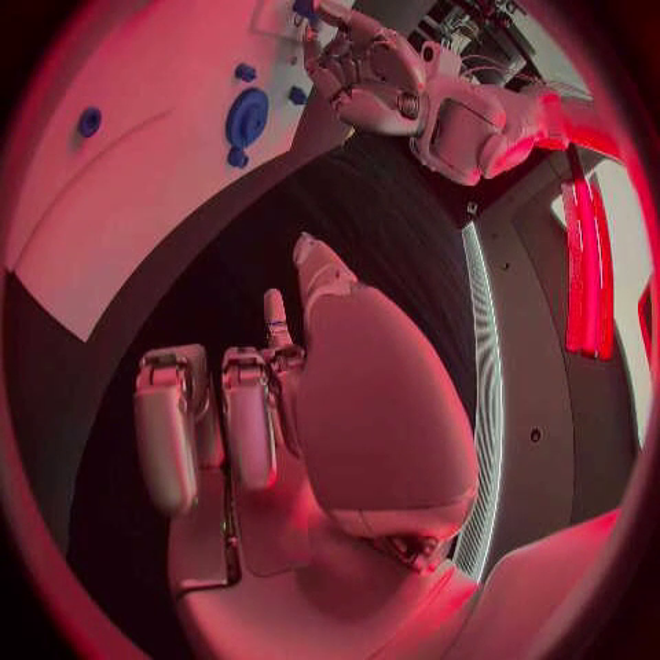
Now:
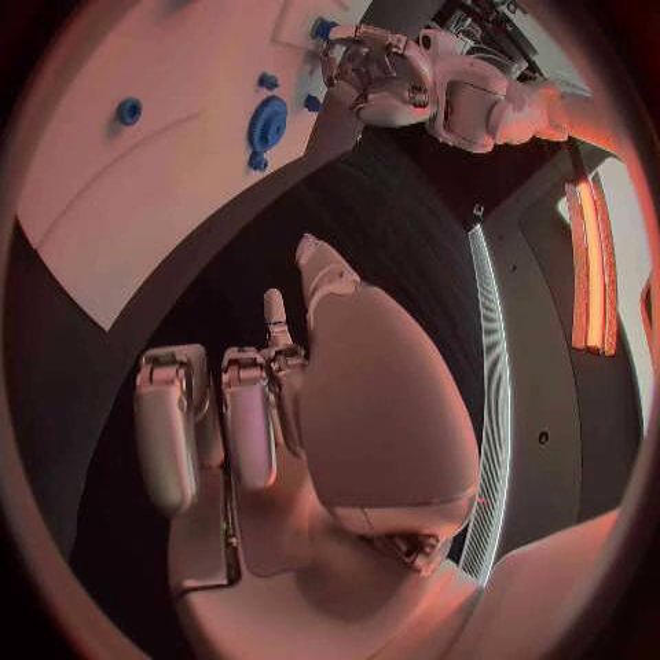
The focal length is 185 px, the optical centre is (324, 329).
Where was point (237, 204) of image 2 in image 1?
[218, 202]
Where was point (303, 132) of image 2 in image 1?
[287, 126]
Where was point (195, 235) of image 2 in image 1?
[175, 236]
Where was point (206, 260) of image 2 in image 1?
[188, 261]
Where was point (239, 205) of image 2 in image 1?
[221, 203]
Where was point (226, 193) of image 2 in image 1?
[205, 191]
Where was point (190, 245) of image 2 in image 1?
[169, 246]
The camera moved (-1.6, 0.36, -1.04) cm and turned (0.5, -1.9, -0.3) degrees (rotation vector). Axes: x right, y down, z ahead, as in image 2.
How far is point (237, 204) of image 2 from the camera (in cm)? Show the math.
Same point in image 1: (218, 202)
Lens distortion: too large to triangulate
Depth ≈ 24.8 cm
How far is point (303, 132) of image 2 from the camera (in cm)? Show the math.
Same point in image 1: (287, 126)
Lens distortion: too large to triangulate
Depth ≈ 25.5 cm
